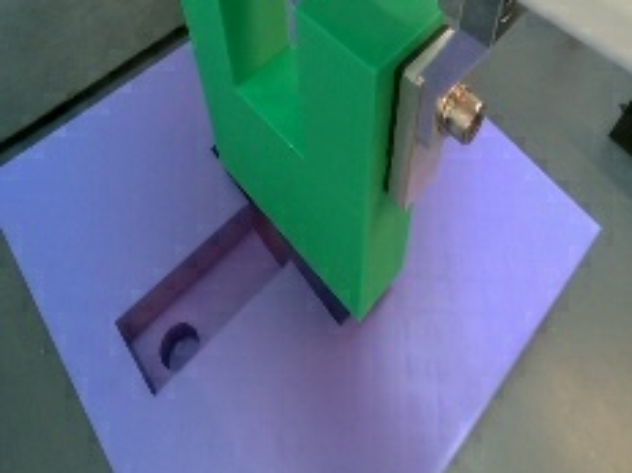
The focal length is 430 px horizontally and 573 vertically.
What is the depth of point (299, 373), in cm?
18.8
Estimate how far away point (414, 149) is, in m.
0.12
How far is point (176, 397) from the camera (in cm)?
18.1
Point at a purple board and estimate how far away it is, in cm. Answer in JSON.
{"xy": [299, 441], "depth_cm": 17.7}
